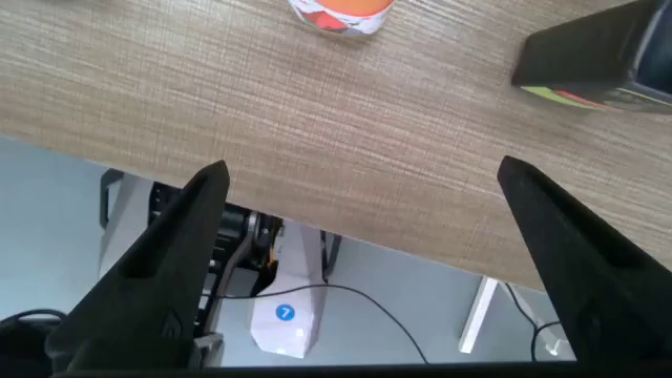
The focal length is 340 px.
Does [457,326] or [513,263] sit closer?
[513,263]

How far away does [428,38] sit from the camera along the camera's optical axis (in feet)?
0.742

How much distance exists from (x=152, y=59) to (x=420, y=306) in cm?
107.1

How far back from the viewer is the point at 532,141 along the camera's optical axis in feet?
0.796

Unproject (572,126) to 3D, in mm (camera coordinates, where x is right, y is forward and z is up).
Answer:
(168, 240, 43)

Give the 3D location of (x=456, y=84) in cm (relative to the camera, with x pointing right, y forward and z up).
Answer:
(8.3, 23.4, 7.1)

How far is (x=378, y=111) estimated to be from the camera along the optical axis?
0.239 m

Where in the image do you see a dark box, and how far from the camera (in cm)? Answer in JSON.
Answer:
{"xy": [588, 74], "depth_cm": 16.0}

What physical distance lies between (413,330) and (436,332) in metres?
0.076

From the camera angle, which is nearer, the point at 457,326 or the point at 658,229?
the point at 658,229

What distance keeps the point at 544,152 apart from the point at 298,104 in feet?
0.585

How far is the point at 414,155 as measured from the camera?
246 millimetres

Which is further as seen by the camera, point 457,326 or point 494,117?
point 457,326

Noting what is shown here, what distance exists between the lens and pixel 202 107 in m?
0.239

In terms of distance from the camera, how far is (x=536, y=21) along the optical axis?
0.223m

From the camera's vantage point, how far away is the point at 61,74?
0.772 feet

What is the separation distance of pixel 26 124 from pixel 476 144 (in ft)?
1.057

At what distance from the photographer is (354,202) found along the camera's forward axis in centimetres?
25.5
